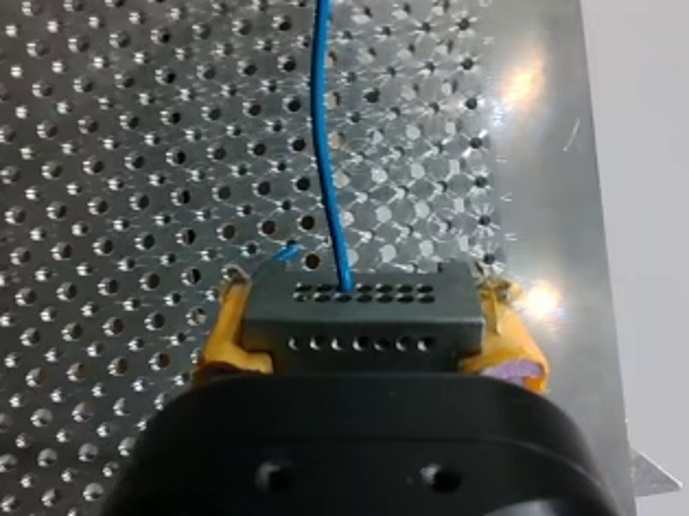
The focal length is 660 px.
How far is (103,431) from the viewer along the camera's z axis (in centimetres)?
33.3

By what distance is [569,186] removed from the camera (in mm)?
340

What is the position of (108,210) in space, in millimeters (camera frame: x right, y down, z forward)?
(-117, -23, 331)

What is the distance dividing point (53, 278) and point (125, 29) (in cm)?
12.8

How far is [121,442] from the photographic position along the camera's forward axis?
13.10 inches

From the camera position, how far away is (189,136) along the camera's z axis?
0.334 m

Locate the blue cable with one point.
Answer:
[322, 138]

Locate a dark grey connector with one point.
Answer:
(359, 329)

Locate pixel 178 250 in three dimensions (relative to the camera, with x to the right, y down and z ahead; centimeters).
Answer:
(-8.3, -0.4, 33.2)

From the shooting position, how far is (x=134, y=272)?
1.090 ft

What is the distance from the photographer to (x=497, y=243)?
1.109 feet

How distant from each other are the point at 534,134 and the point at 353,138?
94mm

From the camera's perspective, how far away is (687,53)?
1.147 ft

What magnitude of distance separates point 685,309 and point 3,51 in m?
0.375

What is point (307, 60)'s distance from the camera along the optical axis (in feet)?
1.095

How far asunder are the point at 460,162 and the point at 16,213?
0.733 ft
